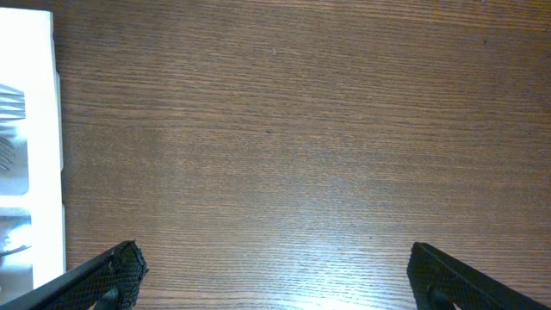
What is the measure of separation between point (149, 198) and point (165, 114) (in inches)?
2.82

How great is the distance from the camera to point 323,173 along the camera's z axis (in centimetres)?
24.5

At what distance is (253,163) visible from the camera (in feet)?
0.783

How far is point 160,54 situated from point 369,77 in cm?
17.6

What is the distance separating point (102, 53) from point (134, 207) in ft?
0.415

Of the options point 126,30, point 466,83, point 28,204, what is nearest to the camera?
point 28,204

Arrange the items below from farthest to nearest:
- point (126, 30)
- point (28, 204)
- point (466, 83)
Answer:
point (466, 83), point (126, 30), point (28, 204)

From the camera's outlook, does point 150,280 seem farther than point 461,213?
No

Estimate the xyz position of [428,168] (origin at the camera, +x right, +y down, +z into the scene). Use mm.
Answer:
(142, 13, 254)

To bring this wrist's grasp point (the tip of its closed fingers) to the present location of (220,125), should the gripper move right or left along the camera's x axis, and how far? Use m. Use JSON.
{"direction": "left", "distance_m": 0.043}

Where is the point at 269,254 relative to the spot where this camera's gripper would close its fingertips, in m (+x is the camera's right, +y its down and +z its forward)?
(-0.003, 0.054, 0.152)

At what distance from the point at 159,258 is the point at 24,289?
0.350 feet

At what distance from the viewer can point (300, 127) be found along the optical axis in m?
0.240

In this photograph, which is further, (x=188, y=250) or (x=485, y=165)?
(x=485, y=165)

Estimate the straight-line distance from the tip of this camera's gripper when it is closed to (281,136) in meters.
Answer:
0.153

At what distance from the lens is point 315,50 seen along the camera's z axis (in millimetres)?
236

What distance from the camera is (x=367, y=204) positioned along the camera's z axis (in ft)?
0.826

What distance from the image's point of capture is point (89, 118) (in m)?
0.223

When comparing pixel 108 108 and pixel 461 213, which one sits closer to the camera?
pixel 108 108

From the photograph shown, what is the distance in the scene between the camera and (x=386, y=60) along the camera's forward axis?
0.242 m

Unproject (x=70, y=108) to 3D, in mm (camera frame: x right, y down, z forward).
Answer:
(-162, -36, 221)

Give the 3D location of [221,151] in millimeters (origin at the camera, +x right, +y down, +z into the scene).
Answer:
(-43, -2, 235)

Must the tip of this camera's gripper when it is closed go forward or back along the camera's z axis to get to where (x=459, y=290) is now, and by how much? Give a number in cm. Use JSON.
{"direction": "back", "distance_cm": 2.6}

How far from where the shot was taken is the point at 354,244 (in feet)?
0.833

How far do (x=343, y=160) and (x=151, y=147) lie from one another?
0.162m

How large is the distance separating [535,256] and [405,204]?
0.488 feet

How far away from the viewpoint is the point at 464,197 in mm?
261
